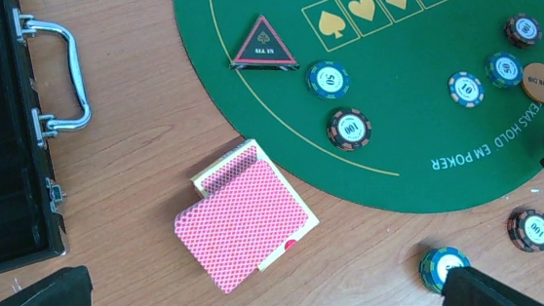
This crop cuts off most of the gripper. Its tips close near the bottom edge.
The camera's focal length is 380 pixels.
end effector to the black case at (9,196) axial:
17 cm.
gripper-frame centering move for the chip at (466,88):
21 cm right, 3 cm down.
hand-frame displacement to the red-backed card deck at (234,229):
3 cm left, 11 cm down, 17 cm forward.
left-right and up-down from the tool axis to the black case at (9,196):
19 cm left, 8 cm down.
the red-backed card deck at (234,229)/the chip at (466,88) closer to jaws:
The red-backed card deck.
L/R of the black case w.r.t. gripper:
Left.
